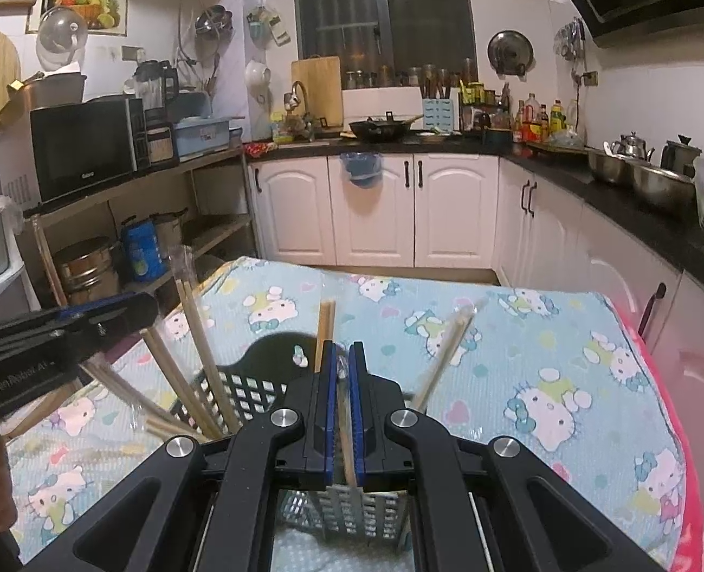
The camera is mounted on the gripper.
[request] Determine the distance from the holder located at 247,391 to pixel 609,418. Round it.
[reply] Approximately 0.39m.
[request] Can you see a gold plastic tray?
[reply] No.
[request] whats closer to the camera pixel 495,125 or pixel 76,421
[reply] Pixel 76,421.
